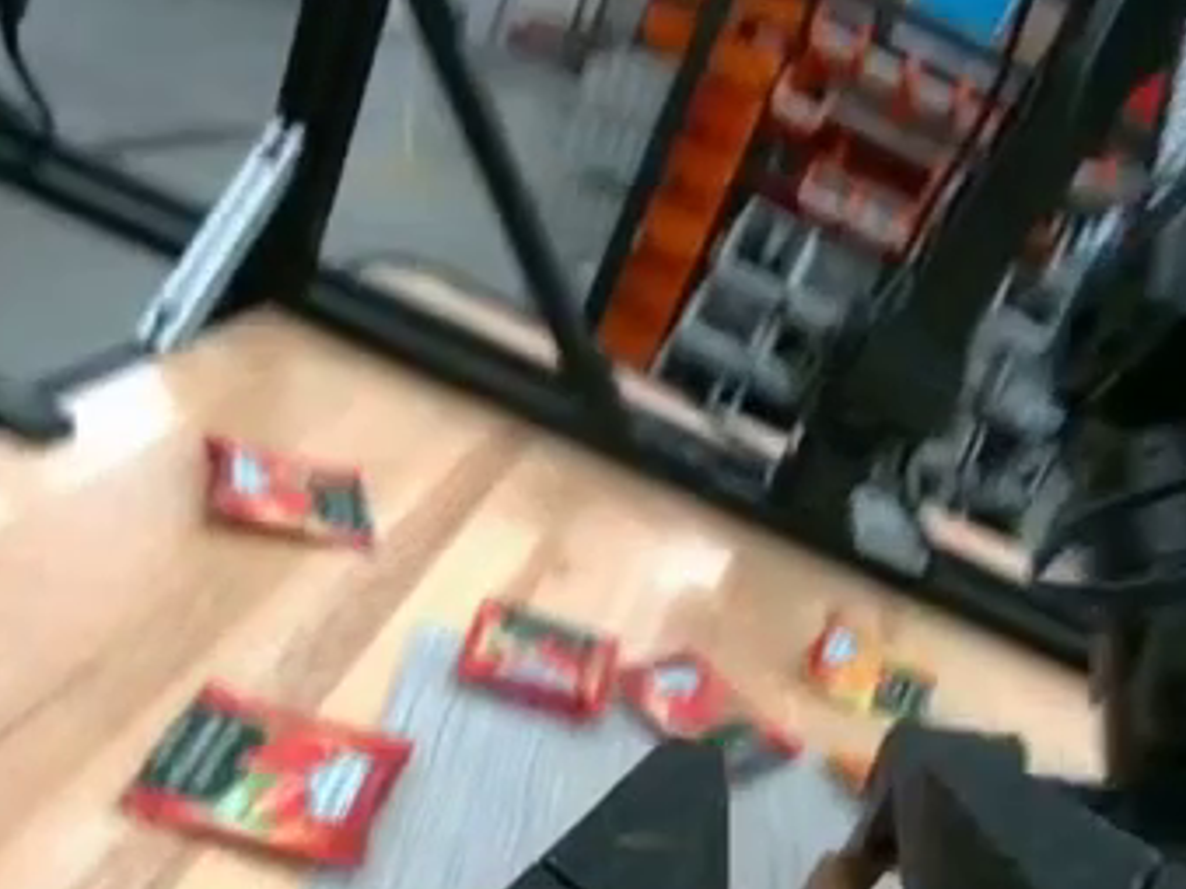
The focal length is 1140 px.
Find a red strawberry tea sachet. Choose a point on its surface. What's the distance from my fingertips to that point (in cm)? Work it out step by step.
Where the fingertips would meet: at (812, 764), depth ≈ 10.9 cm
Red strawberry tea sachet: at (281, 495), depth ≈ 50.8 cm
Ahead = object depth − fingertip depth = 50.8 − 10.9 = 39.9 cm
Right of the fingertips ≈ -19.8 cm
Down from the fingertips ≈ -5.2 cm
Total distance = √(ahead² + right² + down²) = √(39.9² + (-19.8)² + (-5.2)²) = 44.8 cm
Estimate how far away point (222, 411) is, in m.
0.561
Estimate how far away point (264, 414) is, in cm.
57.4
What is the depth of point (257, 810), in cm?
35.8
